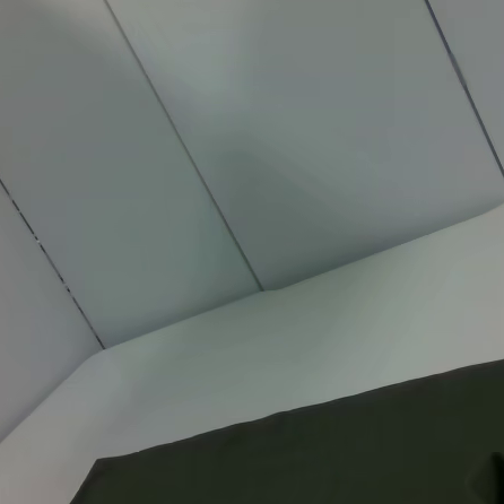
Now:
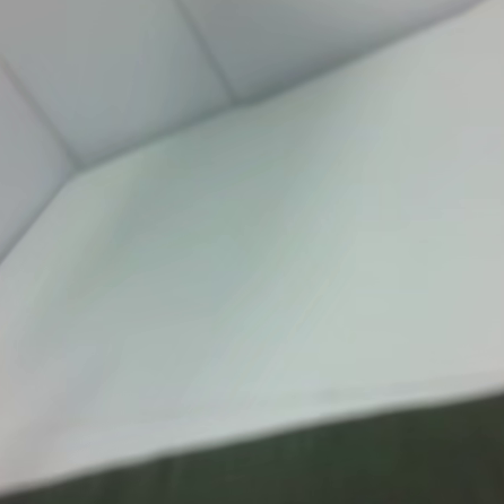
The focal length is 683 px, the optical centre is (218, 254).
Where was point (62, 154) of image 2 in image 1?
[86, 332]
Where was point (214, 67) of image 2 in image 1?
[243, 253]
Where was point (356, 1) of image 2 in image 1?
[379, 200]
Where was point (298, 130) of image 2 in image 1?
[324, 310]
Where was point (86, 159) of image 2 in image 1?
[109, 339]
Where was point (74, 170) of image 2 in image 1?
[95, 349]
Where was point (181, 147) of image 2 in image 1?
[205, 327]
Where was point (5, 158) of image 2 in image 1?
[30, 331]
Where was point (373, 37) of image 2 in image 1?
[395, 233]
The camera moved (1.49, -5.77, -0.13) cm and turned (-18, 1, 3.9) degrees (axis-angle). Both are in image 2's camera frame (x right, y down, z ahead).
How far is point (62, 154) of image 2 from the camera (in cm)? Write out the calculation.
In image 1: (86, 332)
Lens distortion: small
With the camera's turn undone = (86, 332) rotated by (18, -1, -3.9) degrees = (70, 125)
Disparity in y = 125 − 154 = -29 px
Pixels from centre = 125 − 254 = -129 px
Depth = (focal length × move down − pixels from centre × move ahead) ÷ disparity = (683 × (-5.77) − (-129) × (-0.13)) ÷ (-29) = (-3940.91 − 16.77) ÷ (-29) = -3957.68 ÷ (-29) = 136.5 cm
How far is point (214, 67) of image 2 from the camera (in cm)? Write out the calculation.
In image 1: (243, 253)
Lens distortion: small
With the camera's turn undone = (243, 253) rotated by (18, -1, -3.9) degrees = (224, 30)
Disparity in y = 30 − 67 = -37 px
Pixels from centre = 30 − 254 = -224 px
Depth = (focal length × move down − pixels from centre × move ahead) ÷ disparity = (683 × (-5.77) − (-224) × (-0.13)) ÷ (-37) = (-3940.91 − 29.12) ÷ (-37) = -3970.03 ÷ (-37) = 107.3 cm
